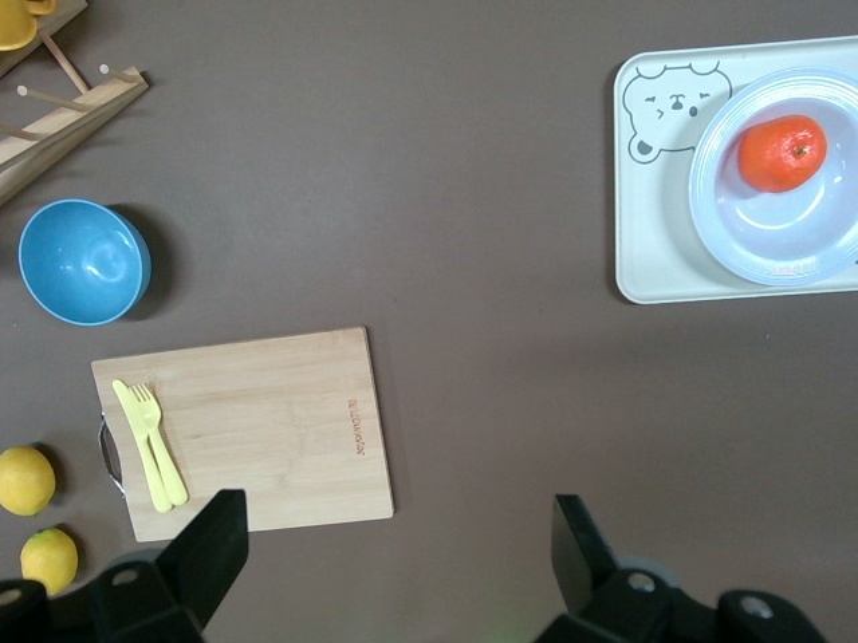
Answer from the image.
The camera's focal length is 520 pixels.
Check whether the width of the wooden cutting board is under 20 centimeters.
no
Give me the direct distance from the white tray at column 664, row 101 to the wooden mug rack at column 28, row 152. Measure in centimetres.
68.1 centimeters
